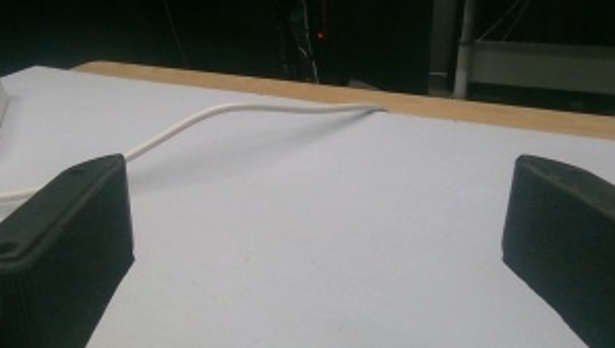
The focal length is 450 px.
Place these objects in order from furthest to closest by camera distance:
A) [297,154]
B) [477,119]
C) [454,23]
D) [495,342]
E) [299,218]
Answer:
1. [454,23]
2. [477,119]
3. [297,154]
4. [299,218]
5. [495,342]

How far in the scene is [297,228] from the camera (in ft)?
0.907

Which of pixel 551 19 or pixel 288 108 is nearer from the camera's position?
pixel 288 108

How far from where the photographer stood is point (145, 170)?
0.344m

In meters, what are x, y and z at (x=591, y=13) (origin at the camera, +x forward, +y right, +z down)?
(1.736, 1.052, -0.601)

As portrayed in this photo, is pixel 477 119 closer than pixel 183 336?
No

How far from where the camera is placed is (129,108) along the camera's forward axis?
1.522ft

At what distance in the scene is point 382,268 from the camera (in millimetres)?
246

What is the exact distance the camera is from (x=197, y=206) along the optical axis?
30.1 cm

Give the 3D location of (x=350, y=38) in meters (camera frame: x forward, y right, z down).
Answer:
(1.931, 0.184, -0.585)

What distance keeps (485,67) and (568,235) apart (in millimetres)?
1809

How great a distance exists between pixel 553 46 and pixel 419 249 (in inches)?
65.35

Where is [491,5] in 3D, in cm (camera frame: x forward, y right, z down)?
(188.6, 75.6, -69.8)

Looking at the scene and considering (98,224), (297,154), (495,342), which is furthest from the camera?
(297,154)

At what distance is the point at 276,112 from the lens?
0.433 m

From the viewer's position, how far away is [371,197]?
30.4 cm

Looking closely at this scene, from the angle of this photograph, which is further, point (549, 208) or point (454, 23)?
point (454, 23)

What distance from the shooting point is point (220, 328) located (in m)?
0.213

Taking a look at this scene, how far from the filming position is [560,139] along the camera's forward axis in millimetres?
370

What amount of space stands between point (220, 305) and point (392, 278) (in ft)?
0.291

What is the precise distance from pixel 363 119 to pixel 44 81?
0.426 metres

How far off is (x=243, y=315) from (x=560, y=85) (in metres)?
1.768

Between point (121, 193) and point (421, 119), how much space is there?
1.166 feet
